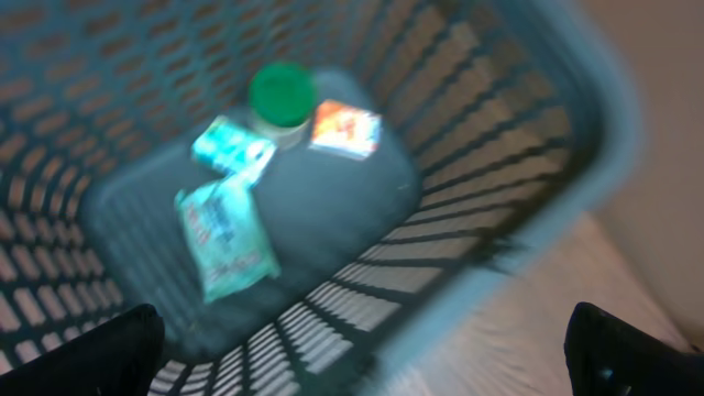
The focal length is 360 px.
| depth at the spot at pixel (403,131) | 45 cm. |
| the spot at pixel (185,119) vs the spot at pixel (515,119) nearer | The spot at pixel (515,119). |
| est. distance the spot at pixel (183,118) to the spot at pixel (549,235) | 36 cm. |
